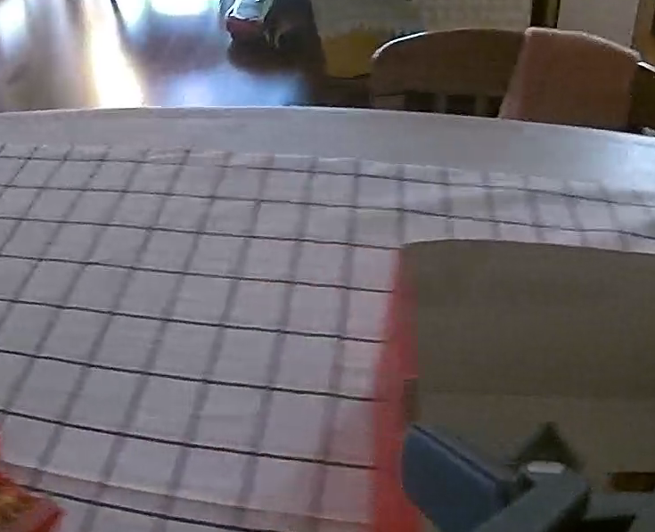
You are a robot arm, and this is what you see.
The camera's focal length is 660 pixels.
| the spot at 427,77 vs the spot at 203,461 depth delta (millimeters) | 454 |
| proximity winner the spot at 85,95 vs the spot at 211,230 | spot at 211,230 |
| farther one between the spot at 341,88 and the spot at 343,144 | spot at 341,88 |
